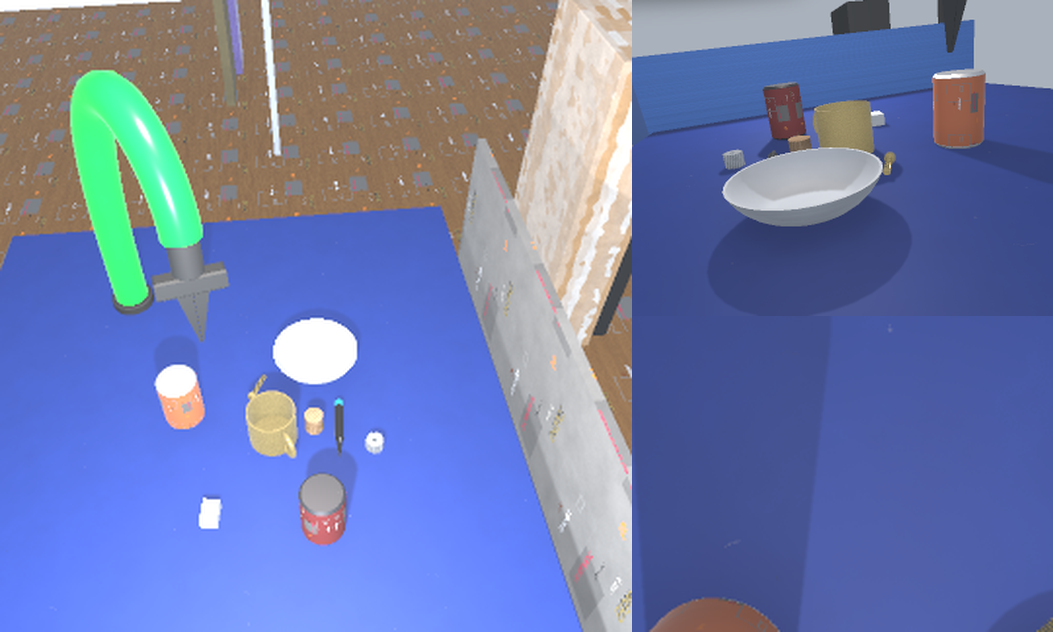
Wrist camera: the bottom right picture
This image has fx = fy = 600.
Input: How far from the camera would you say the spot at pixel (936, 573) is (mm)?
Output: 284 millimetres.
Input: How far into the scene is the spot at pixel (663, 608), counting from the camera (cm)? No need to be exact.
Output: 29 centimetres.
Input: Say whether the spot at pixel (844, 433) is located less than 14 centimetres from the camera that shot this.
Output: Nope.
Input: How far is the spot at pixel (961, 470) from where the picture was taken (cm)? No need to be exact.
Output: 28 centimetres.
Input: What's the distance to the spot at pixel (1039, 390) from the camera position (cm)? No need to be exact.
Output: 27 centimetres.
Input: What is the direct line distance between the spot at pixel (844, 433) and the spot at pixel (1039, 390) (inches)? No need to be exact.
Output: 3 inches.
